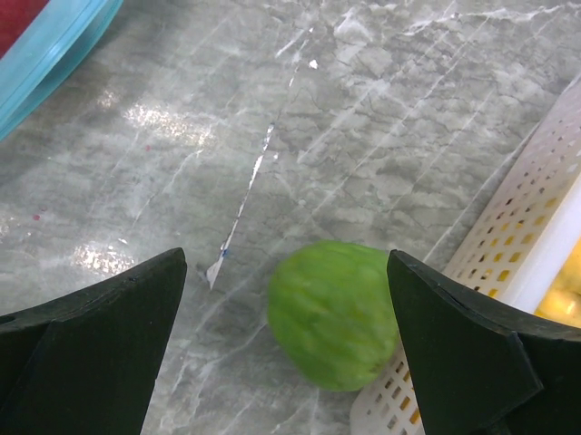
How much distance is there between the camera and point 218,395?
0.21m

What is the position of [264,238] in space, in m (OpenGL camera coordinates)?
(-0.020, -0.014, -0.213)

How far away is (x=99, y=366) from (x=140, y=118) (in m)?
0.15

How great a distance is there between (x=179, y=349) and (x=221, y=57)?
6.67 inches

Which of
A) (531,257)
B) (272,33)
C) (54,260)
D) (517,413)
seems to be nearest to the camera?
(517,413)

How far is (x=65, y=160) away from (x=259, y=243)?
0.11 meters

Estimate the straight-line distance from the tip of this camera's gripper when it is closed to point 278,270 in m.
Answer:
0.04

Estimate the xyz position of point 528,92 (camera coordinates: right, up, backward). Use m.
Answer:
(0.164, 0.087, -0.251)

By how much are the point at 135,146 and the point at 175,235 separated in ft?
0.18

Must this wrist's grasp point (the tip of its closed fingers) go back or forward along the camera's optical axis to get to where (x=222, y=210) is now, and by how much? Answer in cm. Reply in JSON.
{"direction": "forward", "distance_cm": 5.8}

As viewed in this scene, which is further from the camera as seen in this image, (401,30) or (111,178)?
(401,30)

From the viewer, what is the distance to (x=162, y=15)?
0.20m

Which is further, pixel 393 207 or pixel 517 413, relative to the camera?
pixel 393 207

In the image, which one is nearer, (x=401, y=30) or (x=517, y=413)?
(x=517, y=413)

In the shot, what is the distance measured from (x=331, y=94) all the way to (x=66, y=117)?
149mm

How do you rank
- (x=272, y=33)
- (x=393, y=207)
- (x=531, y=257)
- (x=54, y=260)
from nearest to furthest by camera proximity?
(x=531, y=257)
(x=54, y=260)
(x=272, y=33)
(x=393, y=207)

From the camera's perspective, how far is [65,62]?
0.18 m

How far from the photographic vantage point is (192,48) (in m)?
0.20

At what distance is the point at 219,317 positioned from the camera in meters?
0.21

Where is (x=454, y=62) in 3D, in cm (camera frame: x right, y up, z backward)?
(10.5, 10.3, -23.7)

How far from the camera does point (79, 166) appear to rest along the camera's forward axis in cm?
19.0

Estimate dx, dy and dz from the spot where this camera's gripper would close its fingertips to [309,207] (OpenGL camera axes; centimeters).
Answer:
(1.2, 2.4, -6.9)

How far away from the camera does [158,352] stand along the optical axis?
12.3 cm

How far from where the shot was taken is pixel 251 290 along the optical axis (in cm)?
21.2

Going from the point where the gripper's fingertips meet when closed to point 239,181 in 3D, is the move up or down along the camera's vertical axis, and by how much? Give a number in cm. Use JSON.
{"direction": "up", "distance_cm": 3.8}

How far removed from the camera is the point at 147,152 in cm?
19.7

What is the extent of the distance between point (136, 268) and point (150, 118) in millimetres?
110
